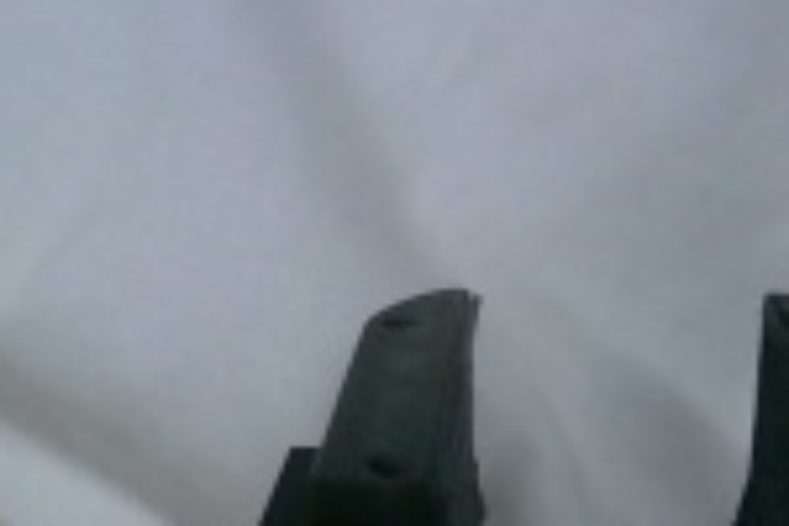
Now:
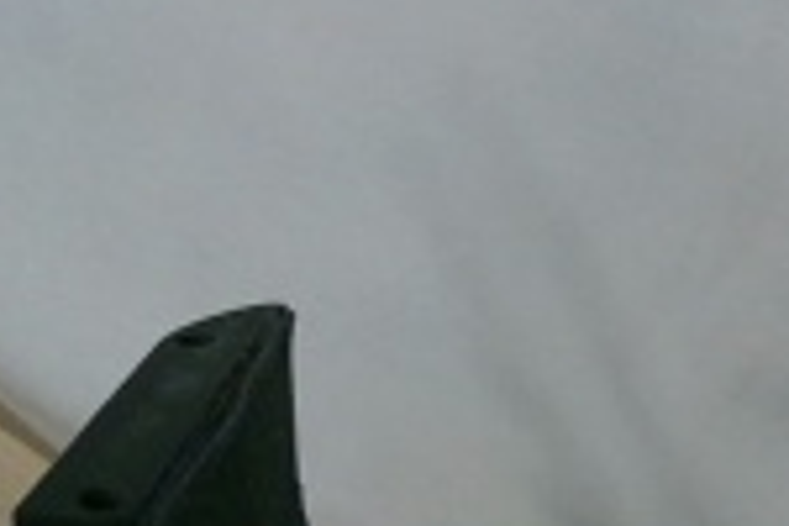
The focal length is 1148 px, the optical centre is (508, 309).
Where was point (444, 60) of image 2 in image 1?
[266, 67]
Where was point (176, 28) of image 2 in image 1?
out of view
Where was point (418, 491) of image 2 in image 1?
out of view
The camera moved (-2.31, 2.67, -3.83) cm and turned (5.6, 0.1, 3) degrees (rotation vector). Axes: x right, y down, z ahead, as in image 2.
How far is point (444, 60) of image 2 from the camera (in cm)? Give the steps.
In image 1: (266, 67)
Lens distortion: small
With the camera's turn undone = (266, 67) rotated by (-5.6, -0.1, -3) degrees = (258, 195)
Shift in x = 258 - 444 = -186 px
Pixels from centre = 258 - 508 = -250 px
Depth = (focal length · move right - pixels from centre · move ahead) / shift = (1148 · (-2.31) - (-250) · (-3.83)) / (-186) = (-2651.88 - 957.5) / (-186) = -3609.38 / (-186) = 19.4 cm
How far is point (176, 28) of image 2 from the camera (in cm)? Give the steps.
In image 1: out of view, so can't triangulate
Depth by eye ≈ 19.9 cm
